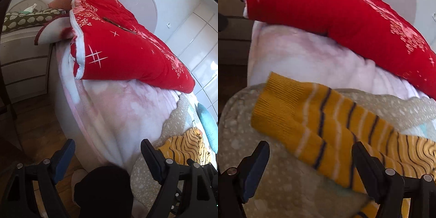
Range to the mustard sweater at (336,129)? 15.7 cm.
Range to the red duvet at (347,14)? 26.0 cm.
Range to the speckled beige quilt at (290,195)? 11.6 cm.
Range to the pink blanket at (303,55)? 23.5 cm.
